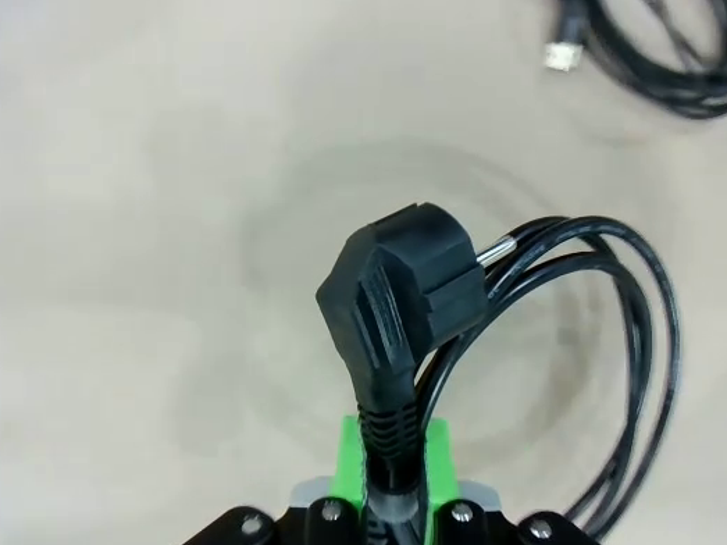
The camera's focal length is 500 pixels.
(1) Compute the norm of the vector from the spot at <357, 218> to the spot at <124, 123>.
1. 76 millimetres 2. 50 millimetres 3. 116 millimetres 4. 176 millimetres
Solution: 3. 116 millimetres
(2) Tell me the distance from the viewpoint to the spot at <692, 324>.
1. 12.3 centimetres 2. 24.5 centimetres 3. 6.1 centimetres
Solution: 2. 24.5 centimetres
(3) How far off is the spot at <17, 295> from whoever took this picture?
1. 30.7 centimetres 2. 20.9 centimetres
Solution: 2. 20.9 centimetres
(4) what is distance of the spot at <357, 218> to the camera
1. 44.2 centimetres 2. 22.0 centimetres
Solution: 2. 22.0 centimetres
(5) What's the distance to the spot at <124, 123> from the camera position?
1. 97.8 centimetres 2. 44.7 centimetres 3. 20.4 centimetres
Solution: 3. 20.4 centimetres
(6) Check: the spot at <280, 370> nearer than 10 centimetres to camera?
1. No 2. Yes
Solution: 1. No
